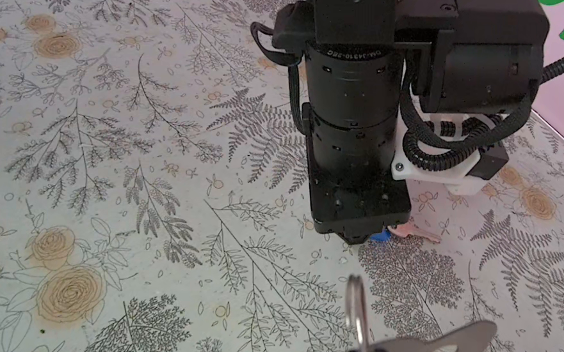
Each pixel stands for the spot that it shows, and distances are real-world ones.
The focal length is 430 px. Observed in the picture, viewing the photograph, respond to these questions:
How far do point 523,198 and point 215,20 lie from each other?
1.360ft

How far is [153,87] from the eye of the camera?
1.526 ft

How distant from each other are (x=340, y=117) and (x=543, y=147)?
37.6cm

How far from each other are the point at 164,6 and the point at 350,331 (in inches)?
16.59

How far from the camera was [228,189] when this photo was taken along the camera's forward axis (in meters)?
0.402

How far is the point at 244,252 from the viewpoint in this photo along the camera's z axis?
368 mm

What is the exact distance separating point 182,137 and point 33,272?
0.489ft

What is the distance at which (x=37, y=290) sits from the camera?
0.340m

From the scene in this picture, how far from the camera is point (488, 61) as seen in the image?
0.663 ft

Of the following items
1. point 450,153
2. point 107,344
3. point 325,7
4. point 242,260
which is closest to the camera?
point 325,7

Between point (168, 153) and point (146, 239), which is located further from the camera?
point (168, 153)

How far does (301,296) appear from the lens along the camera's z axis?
13.76 inches

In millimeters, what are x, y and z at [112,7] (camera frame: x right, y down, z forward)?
(-190, -187, 534)

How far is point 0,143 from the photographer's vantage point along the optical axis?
1.337ft

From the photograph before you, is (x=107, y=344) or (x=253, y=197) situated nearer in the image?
(x=107, y=344)

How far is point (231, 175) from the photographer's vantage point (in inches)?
16.15

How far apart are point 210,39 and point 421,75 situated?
354mm

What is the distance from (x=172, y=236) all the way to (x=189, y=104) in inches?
5.55

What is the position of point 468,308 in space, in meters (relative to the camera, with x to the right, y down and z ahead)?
(0.159, 0.105, 0.353)

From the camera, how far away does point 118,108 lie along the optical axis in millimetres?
443

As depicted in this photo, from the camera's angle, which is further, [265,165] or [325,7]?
[265,165]

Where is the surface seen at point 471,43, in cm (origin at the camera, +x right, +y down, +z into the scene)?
(9.7, -6.4, 20.2)

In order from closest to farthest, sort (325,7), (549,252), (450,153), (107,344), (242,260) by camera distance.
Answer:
1. (325,7)
2. (450,153)
3. (107,344)
4. (242,260)
5. (549,252)
